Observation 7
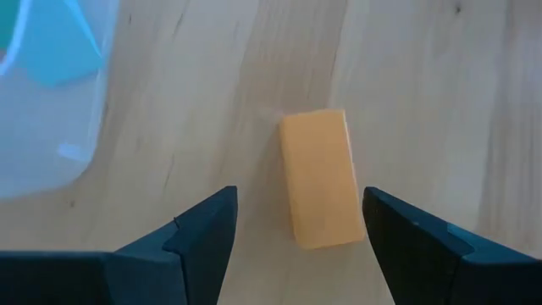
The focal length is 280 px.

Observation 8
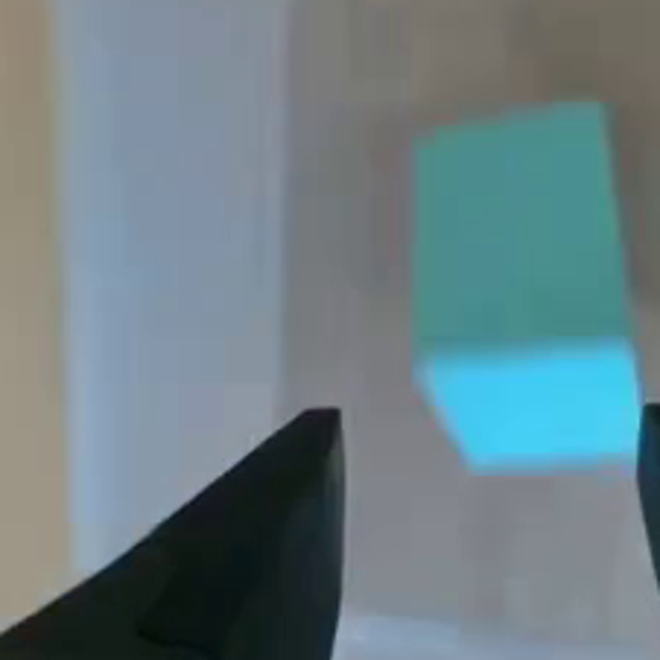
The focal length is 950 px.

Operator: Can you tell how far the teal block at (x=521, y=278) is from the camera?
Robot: Somewhere near 5.1 inches.
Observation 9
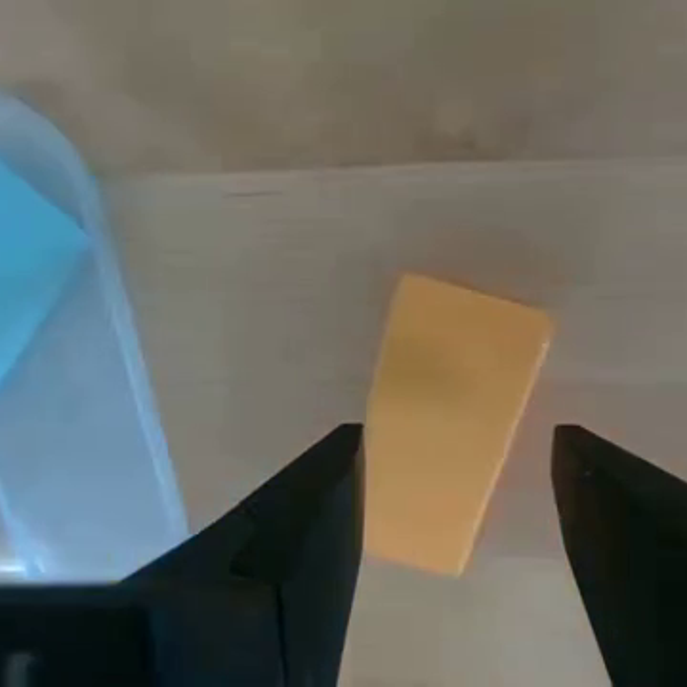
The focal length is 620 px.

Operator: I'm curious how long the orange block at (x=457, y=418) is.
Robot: Probably 2.3 inches.
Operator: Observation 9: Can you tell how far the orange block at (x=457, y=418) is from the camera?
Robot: Roughly 4.7 inches.
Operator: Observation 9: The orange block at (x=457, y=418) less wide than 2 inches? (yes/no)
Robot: Yes.
